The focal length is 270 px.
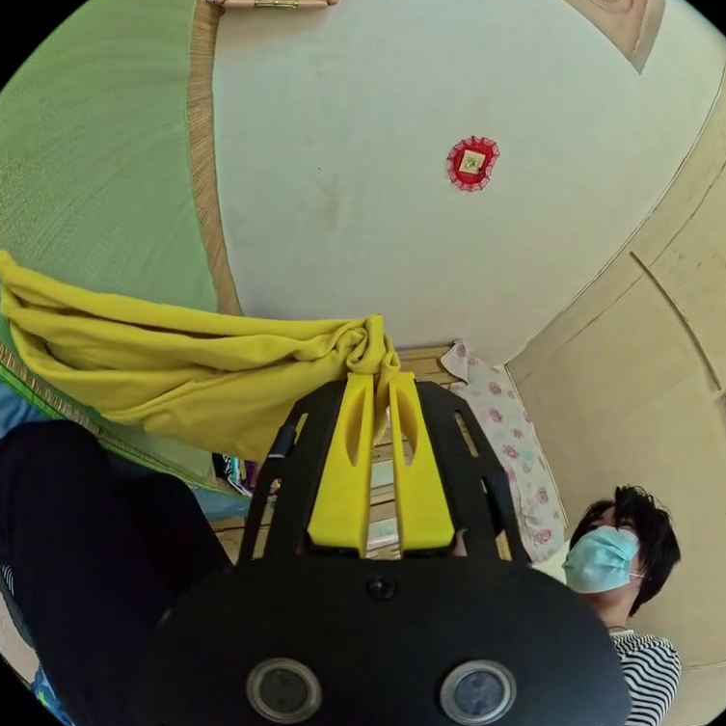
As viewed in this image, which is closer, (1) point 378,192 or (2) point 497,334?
(1) point 378,192

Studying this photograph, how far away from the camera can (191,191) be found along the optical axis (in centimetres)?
63.9

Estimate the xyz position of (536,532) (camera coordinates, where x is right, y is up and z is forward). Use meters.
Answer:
(1.154, -1.127, 1.348)

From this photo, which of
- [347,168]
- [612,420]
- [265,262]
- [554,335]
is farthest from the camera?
[554,335]

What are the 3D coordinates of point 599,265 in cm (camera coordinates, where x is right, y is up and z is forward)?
(193.6, 85.8, 163.6)

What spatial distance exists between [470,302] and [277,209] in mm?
1410

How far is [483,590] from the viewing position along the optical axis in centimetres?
4.0

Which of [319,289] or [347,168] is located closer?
[347,168]

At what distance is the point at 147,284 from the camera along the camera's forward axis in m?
0.45

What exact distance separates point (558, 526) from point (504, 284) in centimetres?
180.7

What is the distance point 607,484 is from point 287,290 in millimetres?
3000

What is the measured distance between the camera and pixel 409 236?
4.262 ft

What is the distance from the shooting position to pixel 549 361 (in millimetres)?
2338

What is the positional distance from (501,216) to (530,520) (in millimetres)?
1895

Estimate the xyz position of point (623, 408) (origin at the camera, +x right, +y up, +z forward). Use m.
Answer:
(2.172, -0.340, 1.580)

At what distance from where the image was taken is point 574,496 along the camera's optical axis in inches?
77.08

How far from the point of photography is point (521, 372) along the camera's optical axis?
8.830 feet

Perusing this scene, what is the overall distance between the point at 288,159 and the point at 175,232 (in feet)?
1.87

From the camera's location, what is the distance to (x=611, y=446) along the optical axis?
5.428 ft

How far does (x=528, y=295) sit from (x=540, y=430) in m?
1.51

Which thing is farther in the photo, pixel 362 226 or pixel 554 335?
pixel 554 335

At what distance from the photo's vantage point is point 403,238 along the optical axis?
1.30 m

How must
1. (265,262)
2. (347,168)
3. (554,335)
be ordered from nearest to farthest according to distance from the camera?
(347,168), (265,262), (554,335)
